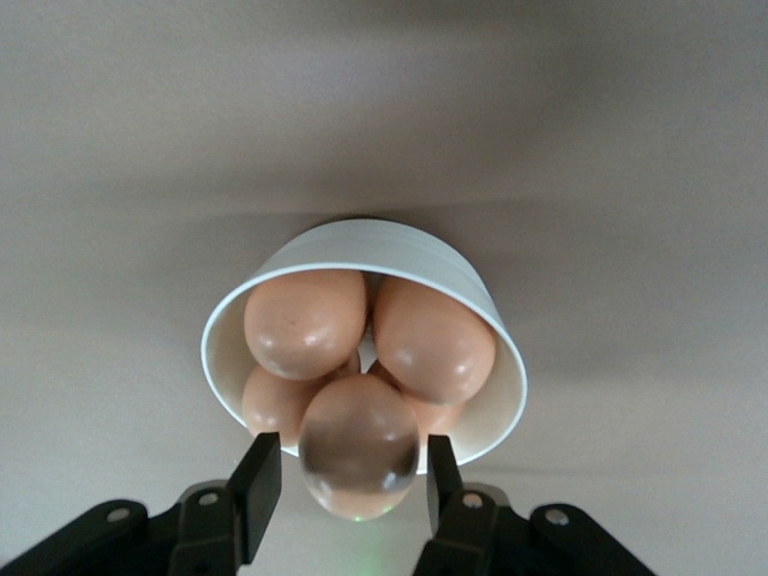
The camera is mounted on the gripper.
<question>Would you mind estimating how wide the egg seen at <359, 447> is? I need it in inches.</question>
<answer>Something like 1.5 in.</answer>
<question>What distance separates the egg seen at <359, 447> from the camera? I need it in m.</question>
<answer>The depth is 0.142 m.</answer>
